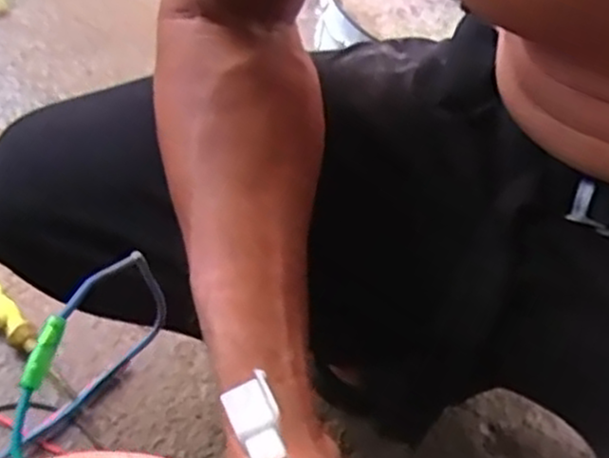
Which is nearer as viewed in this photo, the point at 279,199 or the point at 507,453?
the point at 279,199

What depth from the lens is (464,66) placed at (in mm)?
486

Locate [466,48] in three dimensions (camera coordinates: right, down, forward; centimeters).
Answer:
(10.6, -11.9, 49.2)

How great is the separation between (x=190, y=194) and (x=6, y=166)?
0.155m

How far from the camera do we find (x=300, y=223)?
1.315 ft

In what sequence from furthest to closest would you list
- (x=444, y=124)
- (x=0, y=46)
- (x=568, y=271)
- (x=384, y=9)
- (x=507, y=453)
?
(x=0, y=46)
(x=384, y=9)
(x=507, y=453)
(x=444, y=124)
(x=568, y=271)

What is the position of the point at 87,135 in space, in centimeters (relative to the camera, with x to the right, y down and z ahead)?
(-14.2, -6.1, 47.6)

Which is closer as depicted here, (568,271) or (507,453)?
(568,271)

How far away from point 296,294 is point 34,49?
1.056m

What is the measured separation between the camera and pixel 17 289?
746mm

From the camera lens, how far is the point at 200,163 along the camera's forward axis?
0.390 m

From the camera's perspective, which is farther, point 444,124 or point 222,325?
point 444,124

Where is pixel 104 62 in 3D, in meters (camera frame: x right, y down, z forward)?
(-0.358, -0.298, 1.296)

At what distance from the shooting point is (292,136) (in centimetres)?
40.5

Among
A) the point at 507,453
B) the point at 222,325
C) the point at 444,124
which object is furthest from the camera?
the point at 507,453

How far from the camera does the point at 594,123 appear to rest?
0.363 m

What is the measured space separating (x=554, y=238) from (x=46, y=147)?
0.311 metres

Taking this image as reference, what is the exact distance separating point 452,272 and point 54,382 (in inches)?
15.47

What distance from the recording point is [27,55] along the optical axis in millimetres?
1264

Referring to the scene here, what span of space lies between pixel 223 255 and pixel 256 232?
0.068ft

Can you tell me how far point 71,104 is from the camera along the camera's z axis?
0.490 metres

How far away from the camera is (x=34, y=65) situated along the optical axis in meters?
1.249

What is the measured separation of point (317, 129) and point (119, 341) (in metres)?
0.389
